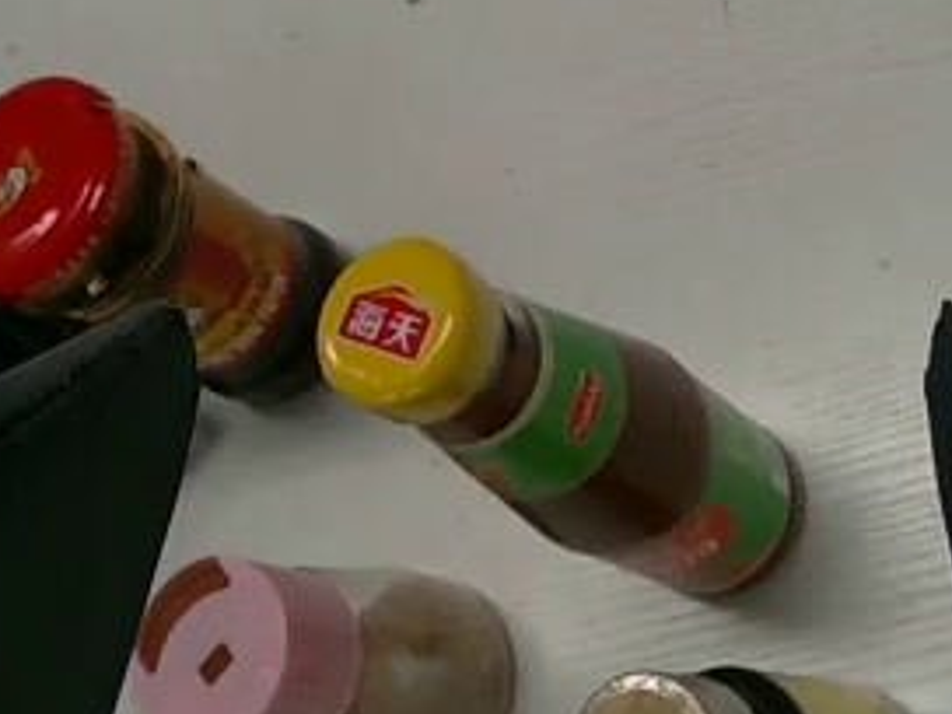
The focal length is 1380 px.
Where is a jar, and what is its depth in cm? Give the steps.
Position in the image: (621, 456)
Endpoints: (505, 498), (618, 334)
Span in pixels = sqrt((618 - 505)^2 + (498 - 334)^2) = 199 px
True span: about 4.3 cm
Depth = focal length * true span / span in pixels = 1380 * 4.3 / 199 = 29.8 cm
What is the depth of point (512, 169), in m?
0.482
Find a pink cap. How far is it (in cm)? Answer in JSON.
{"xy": [246, 656], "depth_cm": 32.7}
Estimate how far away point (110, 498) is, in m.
0.126
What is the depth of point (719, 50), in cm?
46.9
